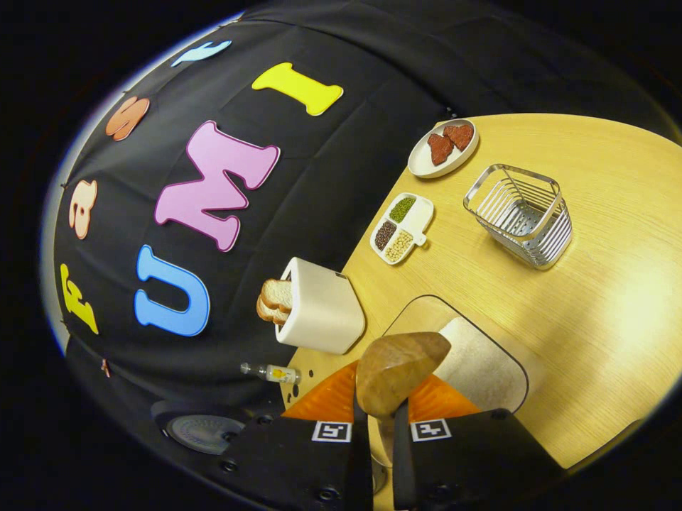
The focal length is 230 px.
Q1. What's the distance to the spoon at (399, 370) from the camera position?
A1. 0.076 metres.

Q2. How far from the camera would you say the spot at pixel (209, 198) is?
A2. 0.578 metres.

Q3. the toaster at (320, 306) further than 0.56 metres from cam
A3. No.

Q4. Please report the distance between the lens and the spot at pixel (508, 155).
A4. 0.274 metres.

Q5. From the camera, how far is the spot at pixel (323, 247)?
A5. 0.719 metres.

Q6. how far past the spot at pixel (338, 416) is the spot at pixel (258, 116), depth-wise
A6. 0.471 metres.

